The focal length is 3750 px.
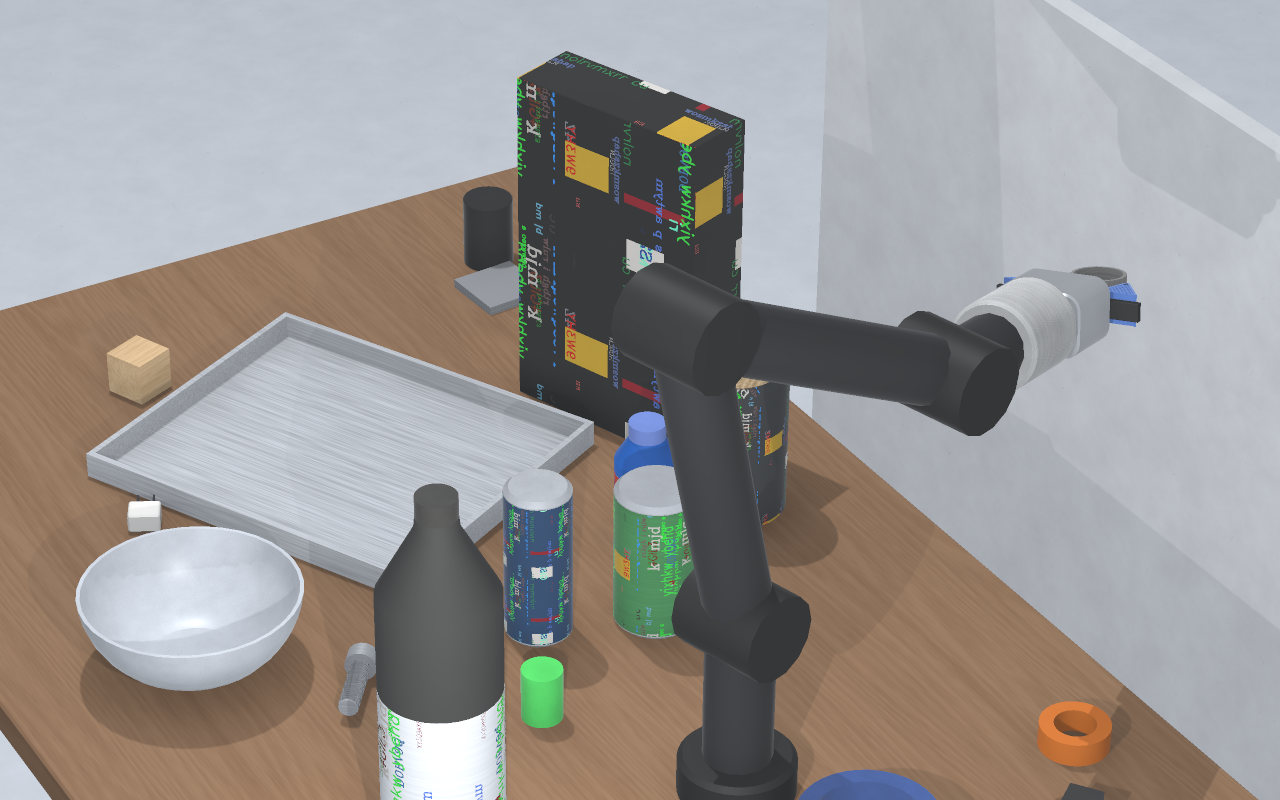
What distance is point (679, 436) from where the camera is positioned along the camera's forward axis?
249.6 cm

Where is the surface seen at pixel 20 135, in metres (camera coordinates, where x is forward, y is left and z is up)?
(5.013, 0.828, 0.354)

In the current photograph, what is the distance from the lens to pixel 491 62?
5.205 meters

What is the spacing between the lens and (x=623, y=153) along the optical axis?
2.976 m

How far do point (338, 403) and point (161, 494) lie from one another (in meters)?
0.200

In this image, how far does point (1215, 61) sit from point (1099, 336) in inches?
100.21

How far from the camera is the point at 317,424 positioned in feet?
10.261

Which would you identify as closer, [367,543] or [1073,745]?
[1073,745]

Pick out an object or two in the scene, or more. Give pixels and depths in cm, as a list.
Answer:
- bolt [356, 676]: 280.5 cm
- tile [492, 287]: 330.9 cm

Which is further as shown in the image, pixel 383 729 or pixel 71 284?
pixel 71 284

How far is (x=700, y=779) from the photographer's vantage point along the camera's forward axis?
8.793ft

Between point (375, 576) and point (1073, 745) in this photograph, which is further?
point (375, 576)

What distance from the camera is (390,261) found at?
3.361 meters

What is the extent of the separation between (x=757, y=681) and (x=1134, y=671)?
94.5 centimetres

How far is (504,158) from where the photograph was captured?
4972 mm

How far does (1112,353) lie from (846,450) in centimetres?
37.6

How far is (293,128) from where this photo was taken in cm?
503.7

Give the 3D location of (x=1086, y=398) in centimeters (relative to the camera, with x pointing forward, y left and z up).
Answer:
(342.8, -40.8, 0.1)
